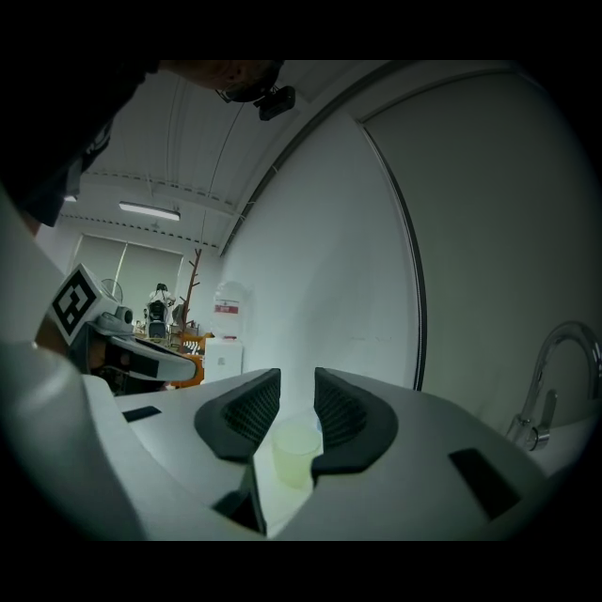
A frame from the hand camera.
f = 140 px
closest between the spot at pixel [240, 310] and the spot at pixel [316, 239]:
The spot at pixel [316, 239].
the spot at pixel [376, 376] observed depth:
0.298 m.
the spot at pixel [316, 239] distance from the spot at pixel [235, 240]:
2.403 m.
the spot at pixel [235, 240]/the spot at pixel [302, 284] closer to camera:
The spot at pixel [302, 284].
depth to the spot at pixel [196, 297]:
3.150 m.
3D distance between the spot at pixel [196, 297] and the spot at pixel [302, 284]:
3.720 m.
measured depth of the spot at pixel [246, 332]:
1.035 m.
